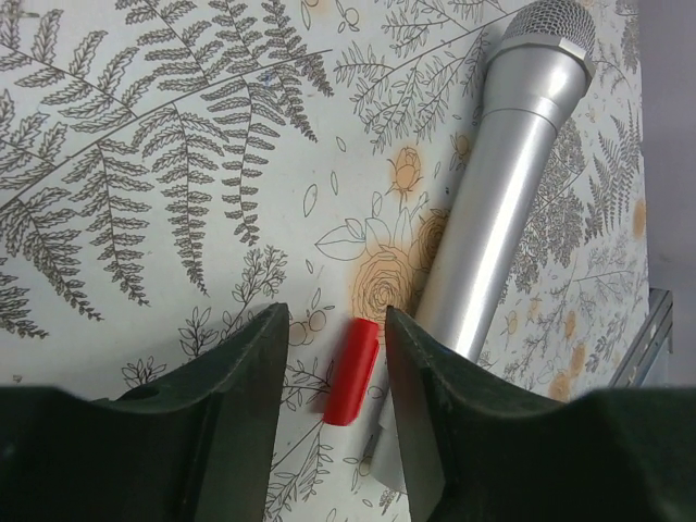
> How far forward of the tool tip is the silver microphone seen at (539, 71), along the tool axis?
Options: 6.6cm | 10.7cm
10.7cm
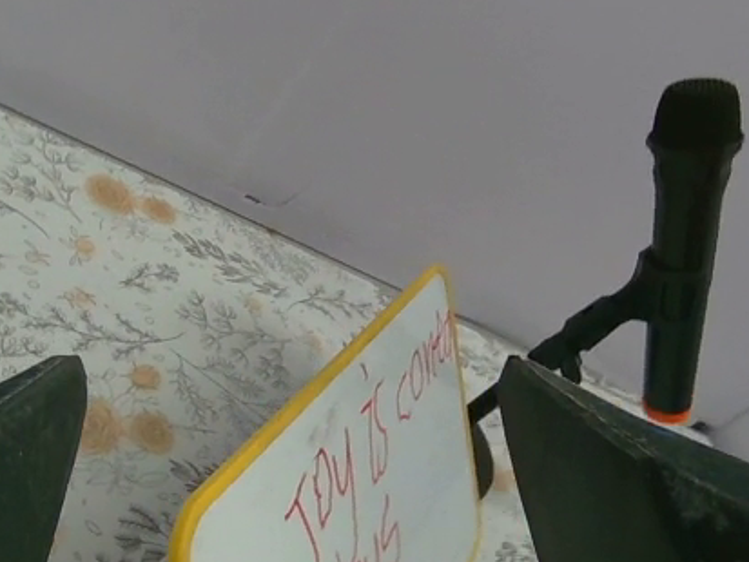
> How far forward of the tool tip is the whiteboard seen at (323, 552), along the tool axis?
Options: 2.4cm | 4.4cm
2.4cm
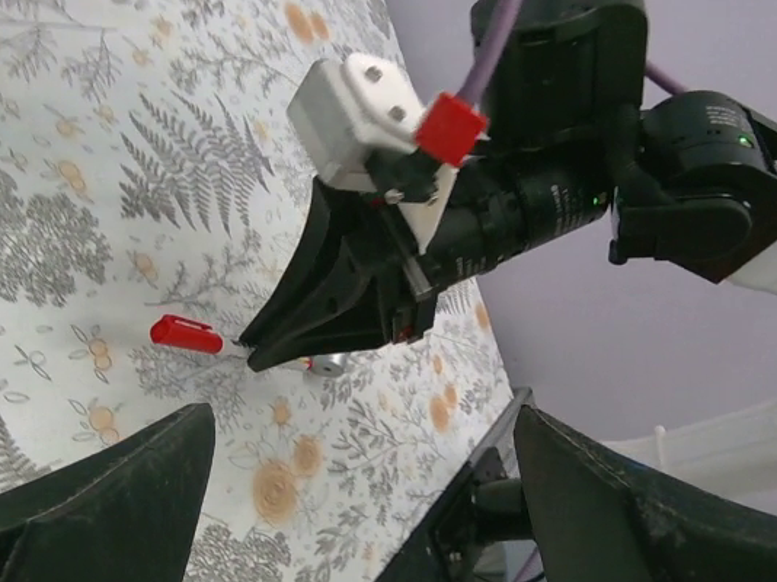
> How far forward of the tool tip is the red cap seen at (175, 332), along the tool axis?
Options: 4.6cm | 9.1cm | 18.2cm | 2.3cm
9.1cm
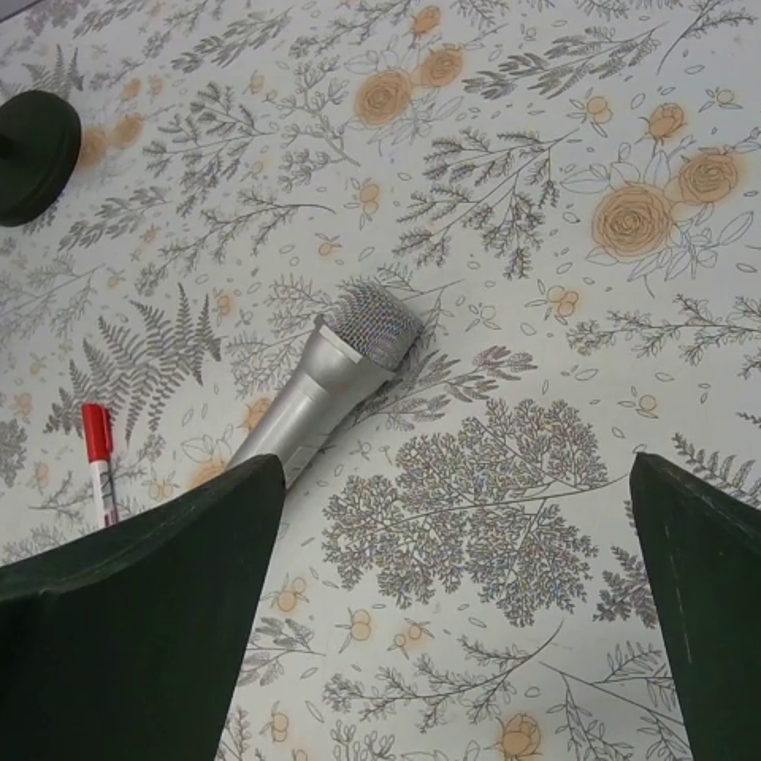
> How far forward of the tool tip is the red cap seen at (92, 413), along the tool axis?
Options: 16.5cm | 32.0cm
16.5cm
